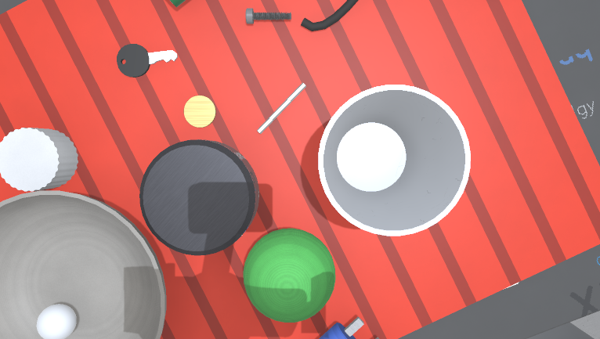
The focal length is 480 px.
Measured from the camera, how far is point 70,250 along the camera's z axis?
1.244ft

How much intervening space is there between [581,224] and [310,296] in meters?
0.223

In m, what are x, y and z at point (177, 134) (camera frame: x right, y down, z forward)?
(-0.097, -0.027, 0.377)

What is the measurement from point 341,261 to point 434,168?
11.4 cm

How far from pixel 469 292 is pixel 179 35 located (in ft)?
0.998

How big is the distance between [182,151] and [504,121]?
245mm

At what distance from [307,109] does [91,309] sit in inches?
9.25

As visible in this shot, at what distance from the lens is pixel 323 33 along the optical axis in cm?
37.0

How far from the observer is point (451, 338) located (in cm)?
38.0

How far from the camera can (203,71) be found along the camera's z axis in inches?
14.72

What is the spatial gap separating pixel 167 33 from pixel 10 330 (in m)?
0.262

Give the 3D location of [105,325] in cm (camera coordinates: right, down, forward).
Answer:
(-15.6, 12.5, 38.1)

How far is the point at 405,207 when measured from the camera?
30.8cm

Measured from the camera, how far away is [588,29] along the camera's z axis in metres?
0.367

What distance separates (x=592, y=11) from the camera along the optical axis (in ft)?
1.201

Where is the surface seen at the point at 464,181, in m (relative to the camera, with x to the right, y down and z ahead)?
(0.092, 0.007, 0.267)

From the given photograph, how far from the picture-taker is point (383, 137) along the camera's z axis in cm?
36.9

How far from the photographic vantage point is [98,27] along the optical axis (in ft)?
1.229
